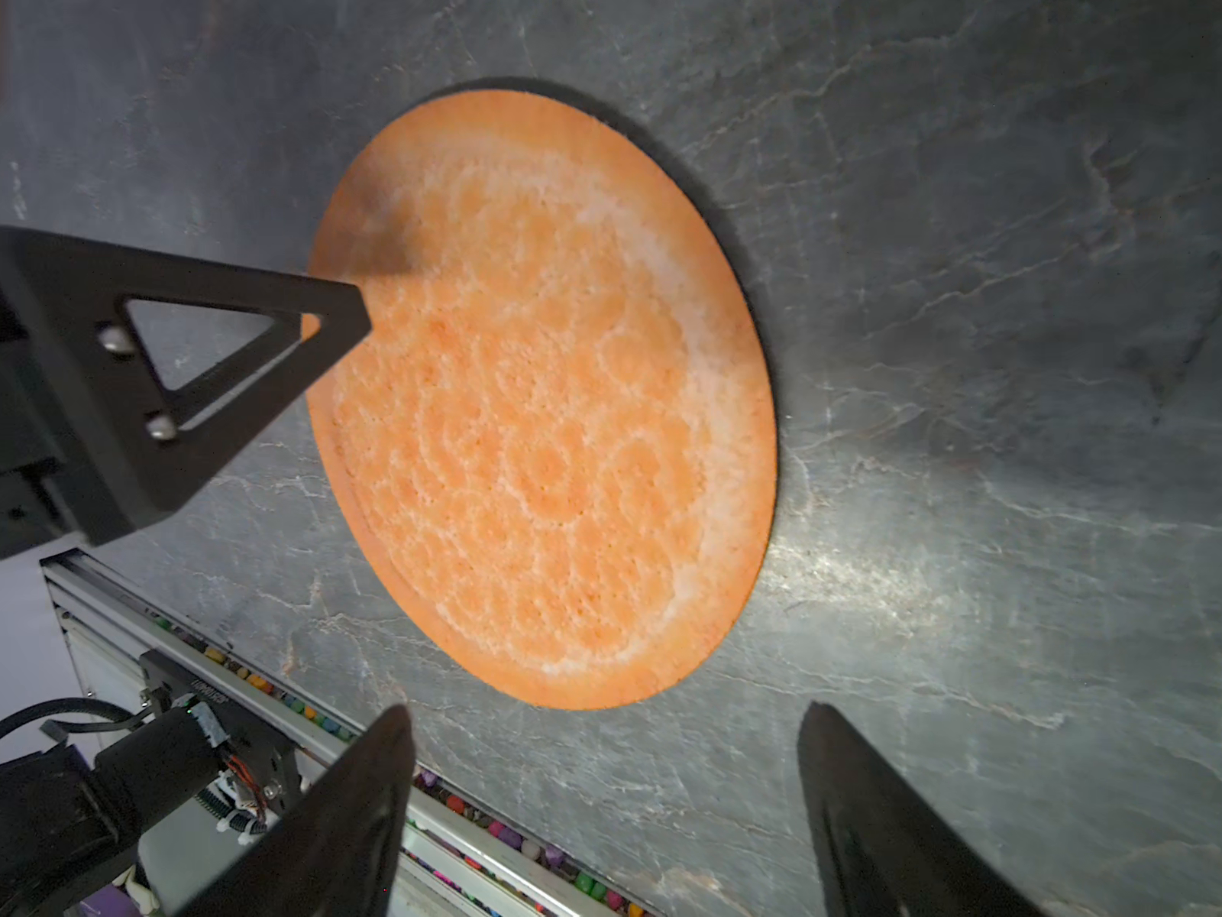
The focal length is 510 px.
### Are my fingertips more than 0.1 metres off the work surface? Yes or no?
No.

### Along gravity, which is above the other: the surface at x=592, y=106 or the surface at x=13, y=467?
surface at x=13, y=467

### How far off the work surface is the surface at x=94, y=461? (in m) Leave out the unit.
0.108

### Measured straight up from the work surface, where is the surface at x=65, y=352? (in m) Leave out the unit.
0.106

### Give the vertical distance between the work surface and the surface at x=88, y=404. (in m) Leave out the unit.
0.106

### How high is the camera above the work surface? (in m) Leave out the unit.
0.151

